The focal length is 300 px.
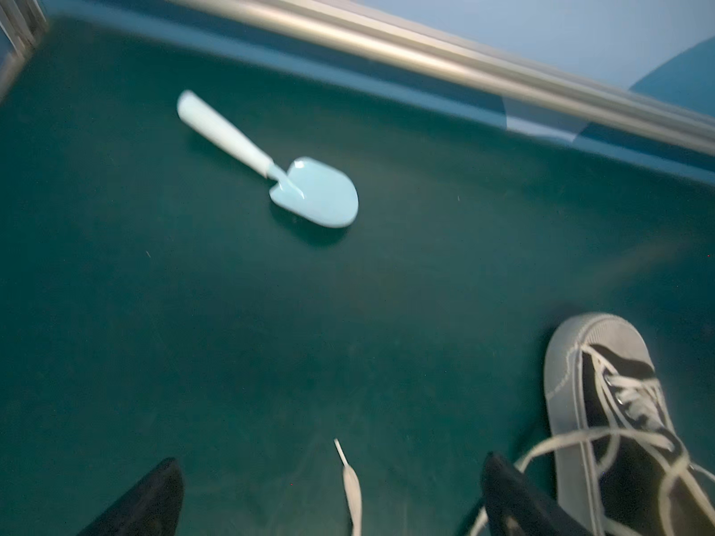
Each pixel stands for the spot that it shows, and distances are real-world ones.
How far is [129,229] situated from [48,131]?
0.414ft

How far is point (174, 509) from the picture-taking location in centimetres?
7.8

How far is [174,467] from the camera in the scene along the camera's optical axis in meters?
0.080

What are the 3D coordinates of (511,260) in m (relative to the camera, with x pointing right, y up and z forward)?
(0.177, 0.006, 0.369)

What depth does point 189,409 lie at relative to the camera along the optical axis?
20.1cm

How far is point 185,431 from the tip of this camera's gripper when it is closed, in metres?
0.162

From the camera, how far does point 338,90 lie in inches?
16.26

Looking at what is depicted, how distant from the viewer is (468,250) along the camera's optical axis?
354 millimetres

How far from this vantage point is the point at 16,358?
0.593 feet

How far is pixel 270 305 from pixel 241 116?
21.5cm

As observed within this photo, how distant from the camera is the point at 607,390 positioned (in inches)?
10.58

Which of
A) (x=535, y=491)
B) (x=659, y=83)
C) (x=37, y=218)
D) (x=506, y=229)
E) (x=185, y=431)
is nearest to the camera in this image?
(x=535, y=491)

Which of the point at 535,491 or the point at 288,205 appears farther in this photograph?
the point at 288,205

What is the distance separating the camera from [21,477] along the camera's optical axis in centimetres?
15.6

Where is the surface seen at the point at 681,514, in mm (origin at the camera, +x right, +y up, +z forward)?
(212, -151, 205)

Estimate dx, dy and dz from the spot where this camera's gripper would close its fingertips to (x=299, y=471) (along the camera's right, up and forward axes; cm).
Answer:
(-3.3, -8.1, 11.7)

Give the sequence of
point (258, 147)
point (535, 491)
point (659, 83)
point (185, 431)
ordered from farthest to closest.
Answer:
point (659, 83) > point (258, 147) > point (185, 431) > point (535, 491)

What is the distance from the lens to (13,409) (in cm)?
16.9

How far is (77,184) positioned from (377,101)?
35.4cm

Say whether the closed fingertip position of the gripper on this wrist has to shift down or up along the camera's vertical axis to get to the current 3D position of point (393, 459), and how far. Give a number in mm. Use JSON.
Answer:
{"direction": "down", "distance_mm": 84}

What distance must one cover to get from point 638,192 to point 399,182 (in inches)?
16.35

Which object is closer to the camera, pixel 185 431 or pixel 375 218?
pixel 185 431

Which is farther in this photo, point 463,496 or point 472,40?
point 472,40

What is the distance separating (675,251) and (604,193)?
123mm

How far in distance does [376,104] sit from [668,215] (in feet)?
1.582

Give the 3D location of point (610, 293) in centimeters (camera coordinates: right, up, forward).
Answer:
(30.6, -3.1, 39.6)

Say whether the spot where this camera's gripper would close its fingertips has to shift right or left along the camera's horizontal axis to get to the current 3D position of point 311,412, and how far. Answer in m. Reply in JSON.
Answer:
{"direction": "left", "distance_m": 0.027}
